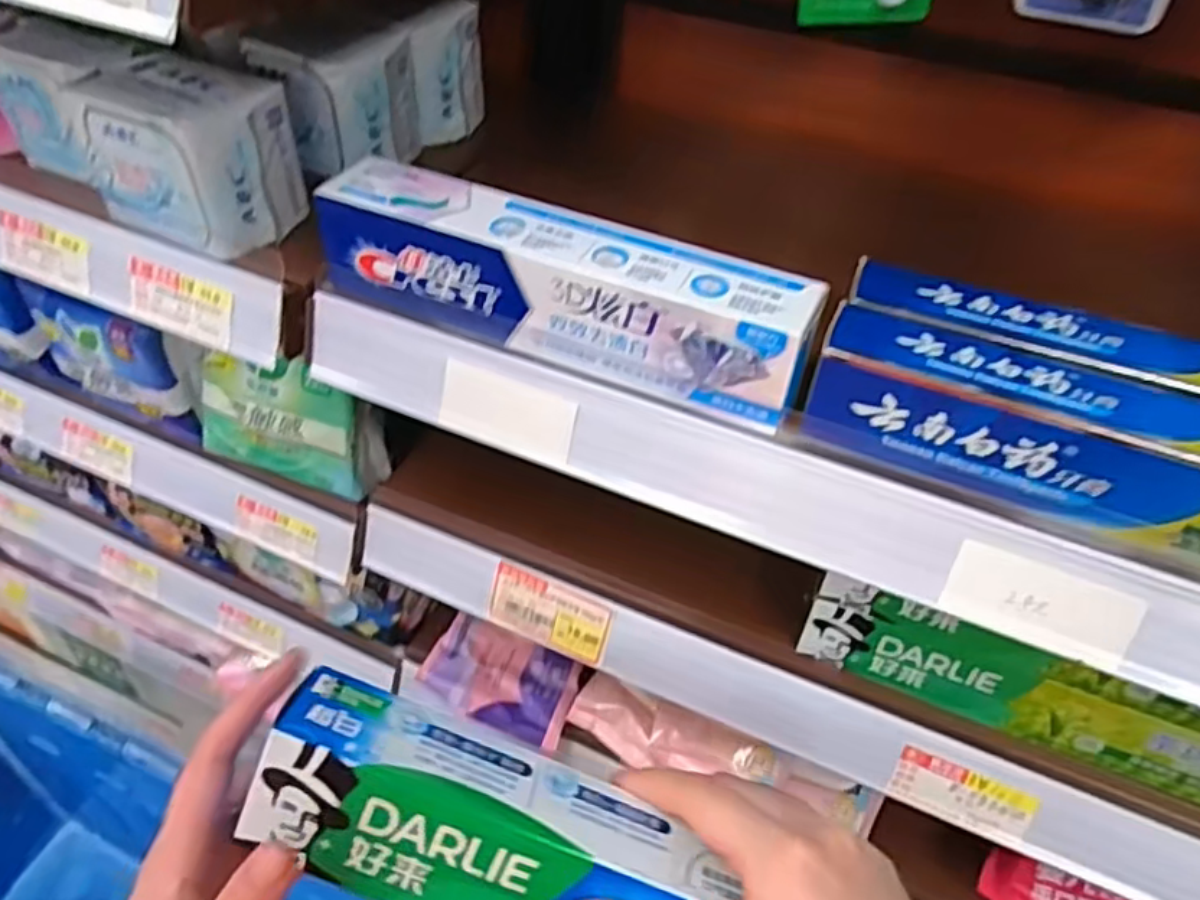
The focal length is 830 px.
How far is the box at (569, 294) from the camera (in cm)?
35.2
